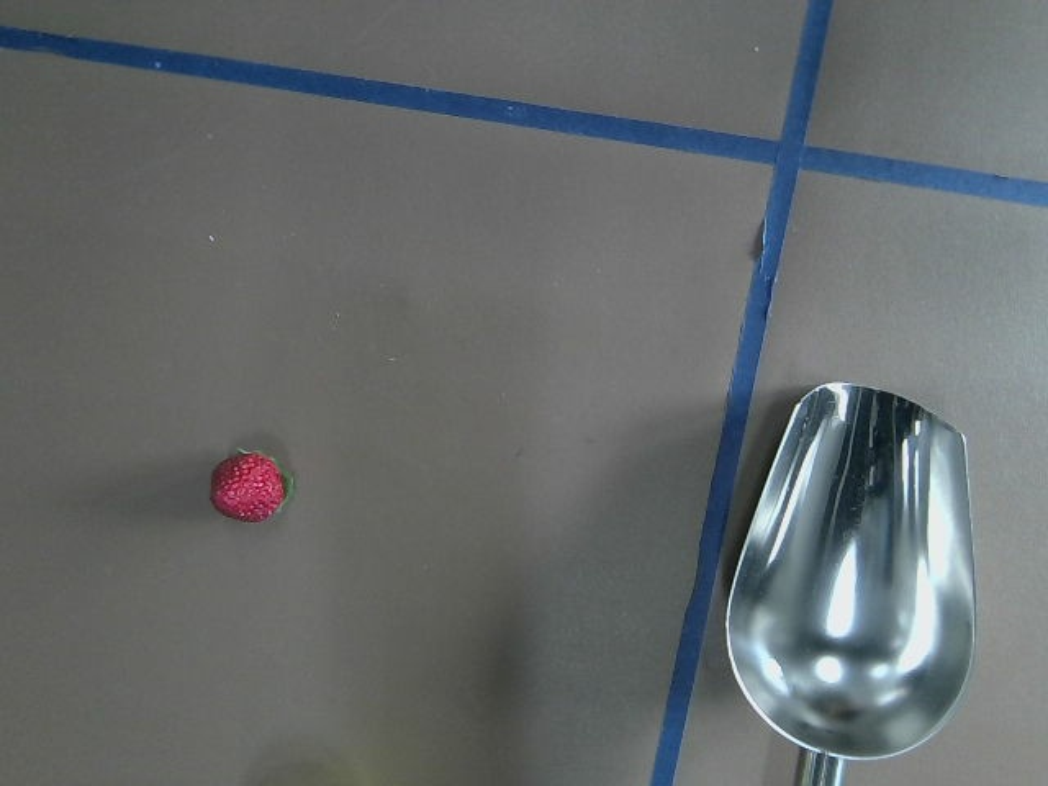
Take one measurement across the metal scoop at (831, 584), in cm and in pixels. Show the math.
Physical size ≈ 9.8 cm
Opposite edges: (734, 584), (973, 584)
Apparent size = 973 - 734 = 239 px
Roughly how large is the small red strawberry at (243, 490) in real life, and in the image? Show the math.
Physical size ≈ 3.1 cm
Opposite edges: (221, 513), (273, 461)
Apparent size = sqrt((273 - 221)^2 + (513 - 461)^2) = 74 px
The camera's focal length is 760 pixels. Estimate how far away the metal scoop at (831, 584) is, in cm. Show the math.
Depth = focal length * physical size / apparent size = 760 * 9.8 / 239 = 31.2 cm
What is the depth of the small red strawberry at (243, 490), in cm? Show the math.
Depth = focal length * physical size / apparent size = 760 * 3.1 / 74 = 31.8 cm
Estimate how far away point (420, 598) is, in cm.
35.7
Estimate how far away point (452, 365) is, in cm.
34.6
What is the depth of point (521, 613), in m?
0.353
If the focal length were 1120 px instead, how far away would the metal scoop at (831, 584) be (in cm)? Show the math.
Depth = focal length * physical size / apparent size = 1120 * 9.8 / 239 = 45.9 cm
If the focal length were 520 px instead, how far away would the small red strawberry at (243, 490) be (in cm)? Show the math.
Depth = focal length * physical size / apparent size = 520 * 3.1 / 74 = 21.8 cm
